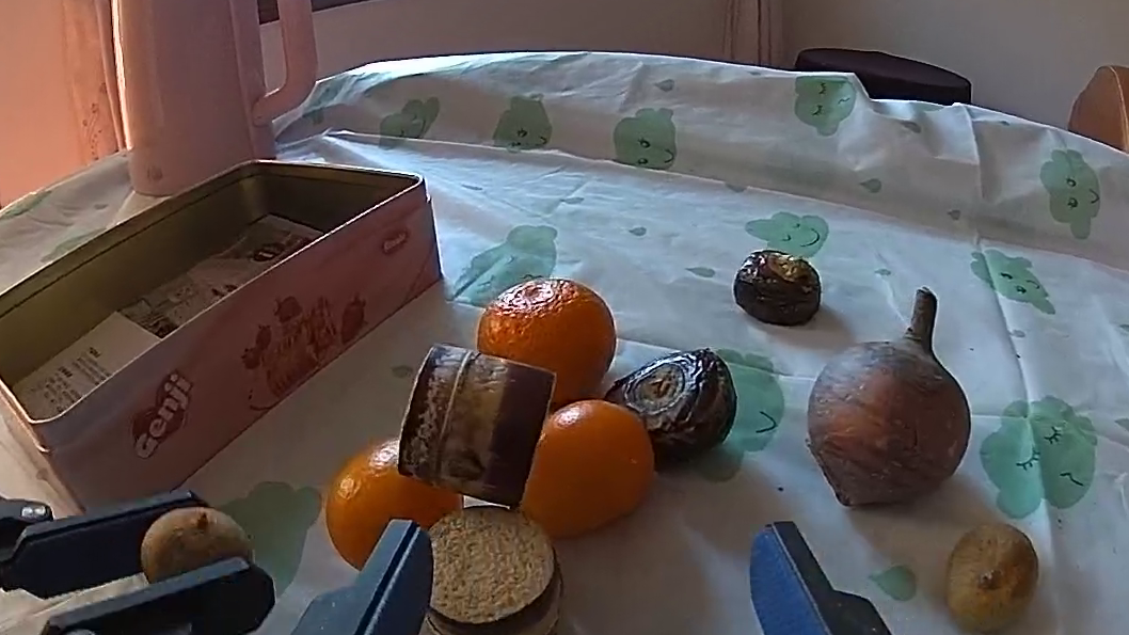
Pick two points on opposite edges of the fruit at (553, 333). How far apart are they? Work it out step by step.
Actual size ≈ 4.4 cm
Endpoints: (501, 294), (605, 373)
Apparent size = √((605 - 501)² + (373 - 294)²) = 131 px
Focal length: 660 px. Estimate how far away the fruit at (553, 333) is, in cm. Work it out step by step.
Depth = focal length × actual size / apparent size = 660 × 4.4 / 131 = 22.2 cm
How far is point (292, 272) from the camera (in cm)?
22.0
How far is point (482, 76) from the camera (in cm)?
46.2
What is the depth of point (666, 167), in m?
0.41
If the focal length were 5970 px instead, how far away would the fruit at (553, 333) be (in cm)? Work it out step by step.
Depth = focal length × actual size / apparent size = 5970 × 4.4 / 131 = 200.5 cm
